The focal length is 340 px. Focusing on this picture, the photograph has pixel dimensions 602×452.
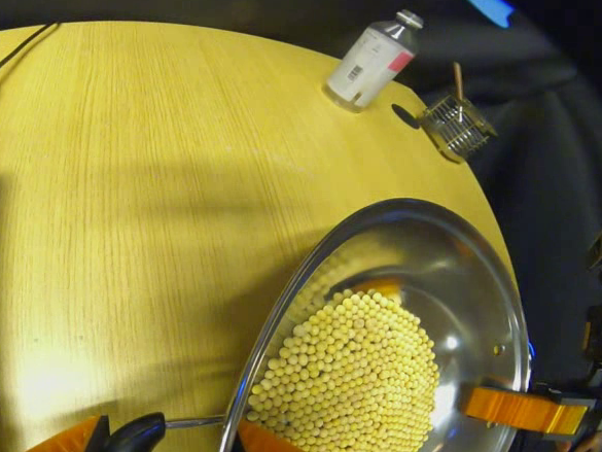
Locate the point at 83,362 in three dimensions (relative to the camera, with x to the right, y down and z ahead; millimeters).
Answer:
(-109, 80, 129)

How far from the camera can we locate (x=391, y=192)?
0.339 metres

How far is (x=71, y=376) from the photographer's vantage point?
12.1cm

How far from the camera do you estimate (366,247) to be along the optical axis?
187 millimetres

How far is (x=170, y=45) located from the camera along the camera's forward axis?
1.011 feet

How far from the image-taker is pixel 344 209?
0.285m

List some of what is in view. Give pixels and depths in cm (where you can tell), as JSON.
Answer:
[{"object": "counter", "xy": [145, 219], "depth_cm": 18.9}, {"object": "bottle", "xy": [369, 64]}, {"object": "wire basket", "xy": [455, 125]}]

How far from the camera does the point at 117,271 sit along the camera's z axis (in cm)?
16.4

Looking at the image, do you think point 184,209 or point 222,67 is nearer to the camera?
point 184,209

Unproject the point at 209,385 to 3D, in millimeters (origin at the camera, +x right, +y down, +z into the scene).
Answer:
(-46, 101, 160)

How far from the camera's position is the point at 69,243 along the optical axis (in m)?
0.156

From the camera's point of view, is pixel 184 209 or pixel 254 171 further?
pixel 254 171

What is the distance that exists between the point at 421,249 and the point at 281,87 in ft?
0.825

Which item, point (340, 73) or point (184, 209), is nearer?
point (184, 209)

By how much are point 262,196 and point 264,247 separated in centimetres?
4.7

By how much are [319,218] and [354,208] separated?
0.150 feet

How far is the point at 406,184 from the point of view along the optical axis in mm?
366

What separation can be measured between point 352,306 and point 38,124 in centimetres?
27.0
